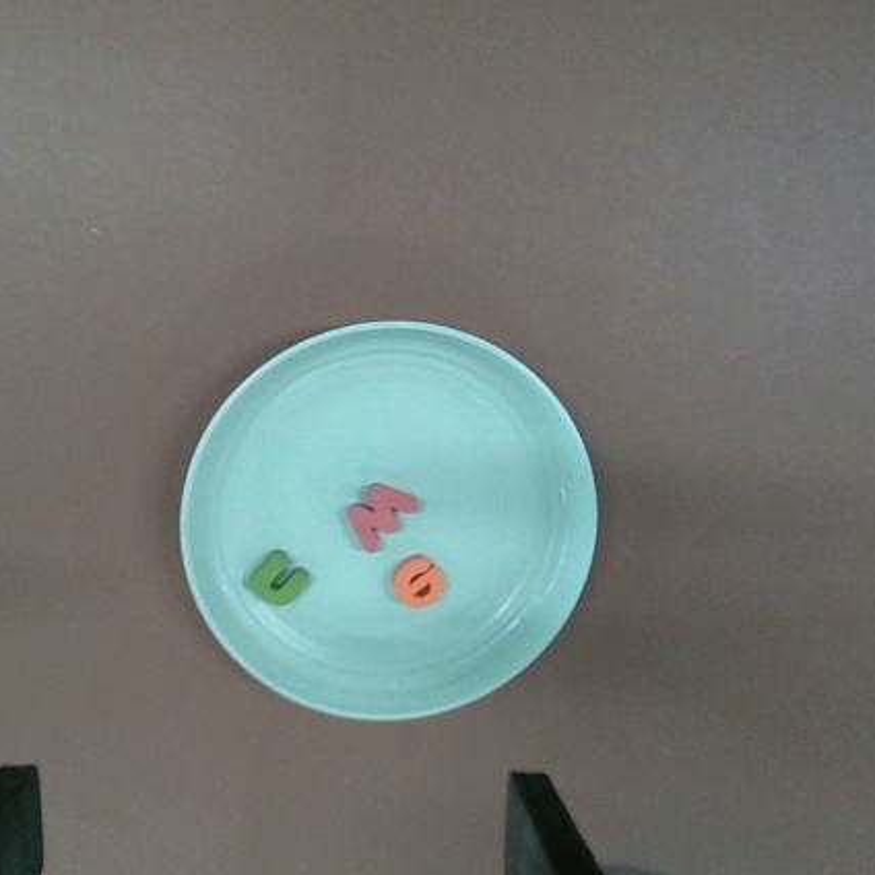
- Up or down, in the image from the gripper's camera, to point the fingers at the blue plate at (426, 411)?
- up
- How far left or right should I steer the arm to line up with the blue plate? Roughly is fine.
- 58 mm to the right
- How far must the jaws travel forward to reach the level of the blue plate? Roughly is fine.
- about 231 mm
